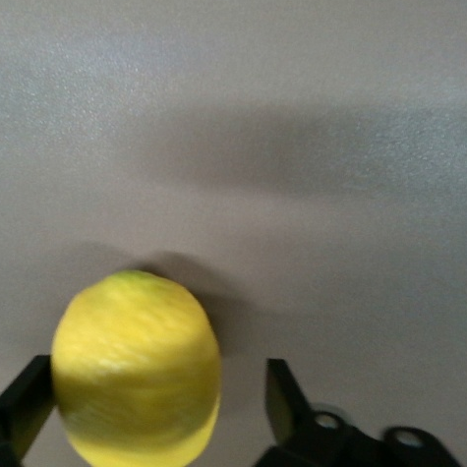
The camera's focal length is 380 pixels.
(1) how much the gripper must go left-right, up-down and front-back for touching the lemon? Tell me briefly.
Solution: Travel 0.5 cm left, 2.4 cm up and 3.9 cm back.
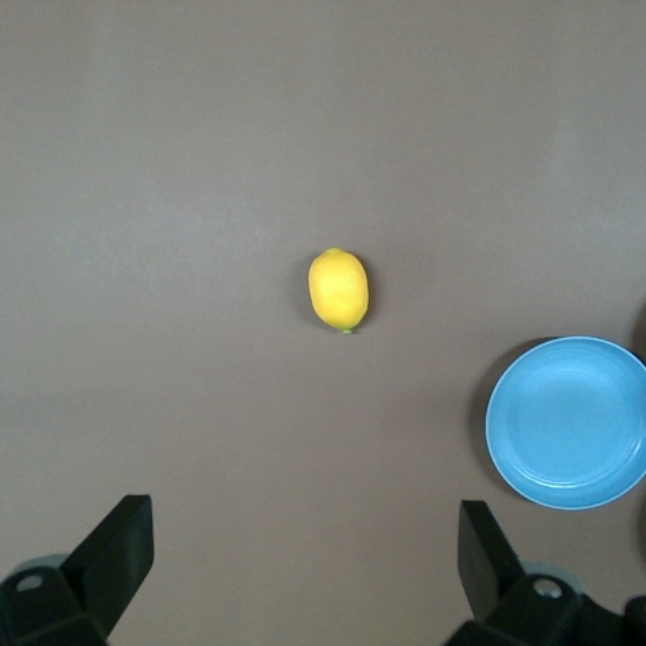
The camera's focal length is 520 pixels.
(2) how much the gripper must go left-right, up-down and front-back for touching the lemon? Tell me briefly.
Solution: Travel 0.7 cm right, 8.4 cm up and 39.1 cm forward.
